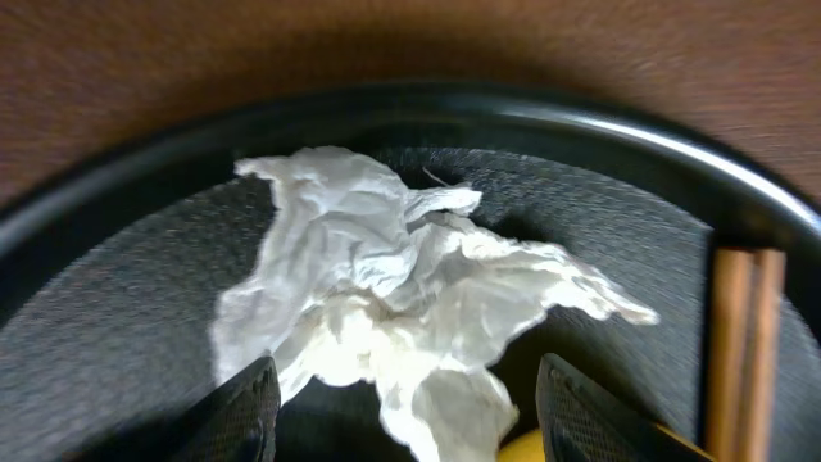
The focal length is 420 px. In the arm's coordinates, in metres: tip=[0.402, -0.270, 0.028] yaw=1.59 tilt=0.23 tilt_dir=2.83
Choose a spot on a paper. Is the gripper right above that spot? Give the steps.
Paper: at (389, 297)
Going straight down, the gripper lands at: (405, 350)
Offset right in the image ≈ -0.004 m
Offset up in the image ≈ 0.012 m
Image right, in the arm's axes = (cos(yaw), sin(yaw)) = (cos(1.59), sin(1.59)) = (-0.019, 1.000)
Image up, in the arm's axes = (-sin(yaw), cos(yaw)) = (-1.000, -0.019)
Move = offset right × image right + offset up × image up = -0.004 × (-0.019, 1.000) + 0.012 × (-1.000, -0.019) = (-0.012, -0.004) m
Target = tip + move = (0.402, -0.270) + (-0.012, -0.004) = (0.390, -0.274) m
Length of the move = √((-0.012)² + (-0.004)²) = 0.013 m
Lined up (within 0.02 m)? 0.013 < 0.02, so yes
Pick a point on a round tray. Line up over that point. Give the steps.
Round tray: at (130, 239)
Going straight down, the gripper lands at: (405, 350)
Offset right in the image ≈ -0.074 m
Offset up in the image ≈ 0.025 m
Image right, in the arm's axes = (cos(yaw), sin(yaw)) = (cos(1.59), sin(1.59)) = (-0.019, 1.000)
Image up, in the arm's axes = (-sin(yaw), cos(yaw)) = (-1.000, -0.019)
Move = offset right × image right + offset up × image up = -0.074 × (-0.019, 1.000) + 0.025 × (-1.000, -0.019) = (-0.024, -0.074) m
Target = tip + move = (0.402, -0.270) + (-0.024, -0.074) = (0.378, -0.344) m
Length of the move = √((-0.024)² + (-0.074)²) = 0.078 m
Lined up already (within 0.02 m)? 0.078 ≥ 0.02, so no
